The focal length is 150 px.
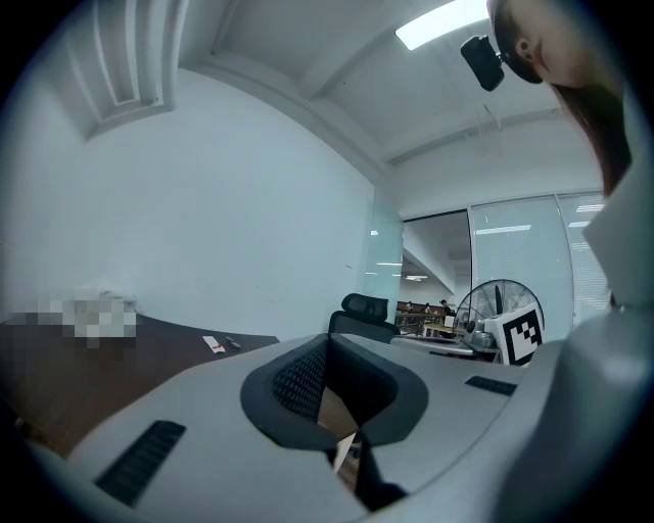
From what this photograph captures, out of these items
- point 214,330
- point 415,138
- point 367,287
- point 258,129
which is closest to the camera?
point 214,330

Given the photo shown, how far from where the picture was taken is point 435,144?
87.39 inches

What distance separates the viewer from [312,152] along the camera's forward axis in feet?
4.66

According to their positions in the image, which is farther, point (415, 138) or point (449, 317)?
point (449, 317)

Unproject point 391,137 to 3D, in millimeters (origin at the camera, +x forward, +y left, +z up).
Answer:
(2351, -1179, 2361)

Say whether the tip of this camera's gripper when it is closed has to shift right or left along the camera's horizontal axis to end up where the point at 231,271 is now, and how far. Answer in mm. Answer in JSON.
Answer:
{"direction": "left", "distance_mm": 654}

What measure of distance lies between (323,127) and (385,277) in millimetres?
2403

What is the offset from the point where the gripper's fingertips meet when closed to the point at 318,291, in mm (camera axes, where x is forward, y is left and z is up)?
(1247, 109, -217)

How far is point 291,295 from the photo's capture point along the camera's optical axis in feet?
3.90

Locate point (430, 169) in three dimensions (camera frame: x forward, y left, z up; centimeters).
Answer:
(237.8, -192.3, 176.5)

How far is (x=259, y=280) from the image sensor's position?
3.387ft

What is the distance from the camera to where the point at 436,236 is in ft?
11.89

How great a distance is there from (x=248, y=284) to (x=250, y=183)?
2.471 ft

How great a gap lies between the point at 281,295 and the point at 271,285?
11.4cm

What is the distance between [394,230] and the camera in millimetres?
2262

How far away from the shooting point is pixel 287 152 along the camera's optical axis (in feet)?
4.05

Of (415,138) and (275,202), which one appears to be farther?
(415,138)

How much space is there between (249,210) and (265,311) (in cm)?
73.4

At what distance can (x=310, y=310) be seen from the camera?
4.228 feet

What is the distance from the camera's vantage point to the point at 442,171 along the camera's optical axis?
2.19m

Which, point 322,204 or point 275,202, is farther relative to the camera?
point 322,204

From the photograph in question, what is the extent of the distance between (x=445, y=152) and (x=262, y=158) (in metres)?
3.23

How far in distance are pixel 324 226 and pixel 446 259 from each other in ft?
15.44

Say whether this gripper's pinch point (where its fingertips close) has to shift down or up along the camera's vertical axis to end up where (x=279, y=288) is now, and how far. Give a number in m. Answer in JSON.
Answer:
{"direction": "down", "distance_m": 0.152}

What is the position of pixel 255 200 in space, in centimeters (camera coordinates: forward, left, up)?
(104.6, 54.9, 45.4)

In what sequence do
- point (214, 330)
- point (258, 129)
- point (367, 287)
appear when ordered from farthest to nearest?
point (367, 287) → point (258, 129) → point (214, 330)

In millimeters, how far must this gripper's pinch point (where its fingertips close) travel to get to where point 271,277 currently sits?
1077
